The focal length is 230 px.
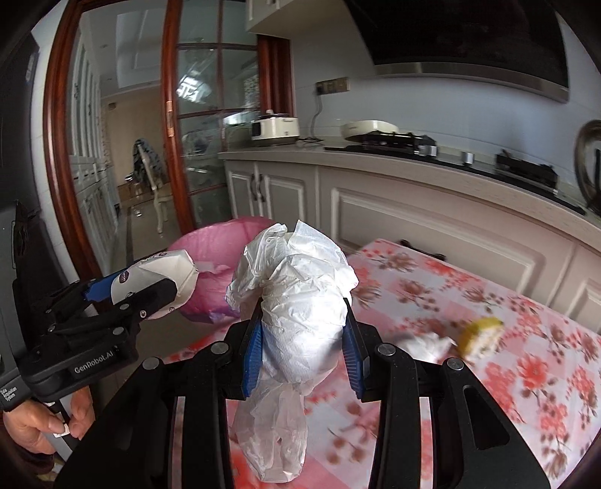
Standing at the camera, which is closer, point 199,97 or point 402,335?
point 402,335

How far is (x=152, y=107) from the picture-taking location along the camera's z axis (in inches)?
148.47

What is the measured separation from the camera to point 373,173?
0.553m

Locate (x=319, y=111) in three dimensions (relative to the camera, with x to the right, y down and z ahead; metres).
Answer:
(0.105, -0.863, 1.279)

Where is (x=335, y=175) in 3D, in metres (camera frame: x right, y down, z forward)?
(0.098, -0.216, 0.659)

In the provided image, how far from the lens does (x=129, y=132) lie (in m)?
3.662

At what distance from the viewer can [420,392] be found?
0.062m

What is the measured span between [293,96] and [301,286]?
5.493 feet

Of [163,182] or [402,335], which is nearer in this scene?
[402,335]

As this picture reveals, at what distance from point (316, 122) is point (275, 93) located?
415mm

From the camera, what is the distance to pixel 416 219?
0.514 metres

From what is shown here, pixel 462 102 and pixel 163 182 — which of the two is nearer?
pixel 462 102

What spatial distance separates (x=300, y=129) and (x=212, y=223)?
0.886 metres

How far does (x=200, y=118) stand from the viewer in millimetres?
1186

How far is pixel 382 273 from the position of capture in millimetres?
442

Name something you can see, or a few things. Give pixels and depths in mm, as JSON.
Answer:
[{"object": "small white scrap", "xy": [424, 344], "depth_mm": 233}]

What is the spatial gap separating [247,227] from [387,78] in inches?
40.49

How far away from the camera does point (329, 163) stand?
2.071 feet
